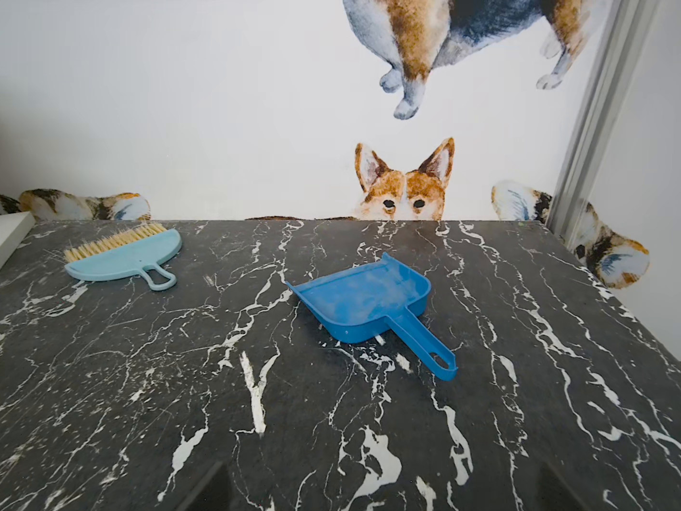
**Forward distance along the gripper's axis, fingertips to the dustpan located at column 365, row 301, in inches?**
8.8 in more.

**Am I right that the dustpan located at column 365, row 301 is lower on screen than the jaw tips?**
No.

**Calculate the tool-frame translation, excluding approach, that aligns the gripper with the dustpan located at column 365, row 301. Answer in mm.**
Move the gripper 20 mm to the left and 66 mm down.

